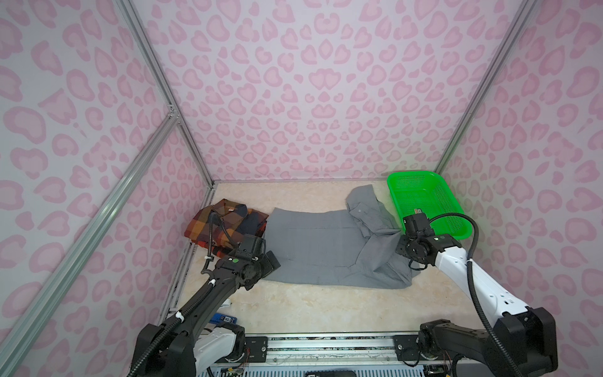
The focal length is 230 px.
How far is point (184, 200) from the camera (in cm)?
104.3
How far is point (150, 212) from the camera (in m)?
0.836
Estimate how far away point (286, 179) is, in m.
1.253
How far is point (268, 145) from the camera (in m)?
1.106
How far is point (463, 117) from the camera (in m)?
0.986
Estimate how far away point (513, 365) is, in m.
0.375
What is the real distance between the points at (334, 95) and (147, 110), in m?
0.676
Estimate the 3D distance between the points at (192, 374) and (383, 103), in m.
1.025
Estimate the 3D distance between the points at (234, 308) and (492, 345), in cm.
73.7
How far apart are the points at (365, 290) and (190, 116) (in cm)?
99.0
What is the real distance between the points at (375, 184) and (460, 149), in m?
0.403
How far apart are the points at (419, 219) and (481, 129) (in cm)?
57.9
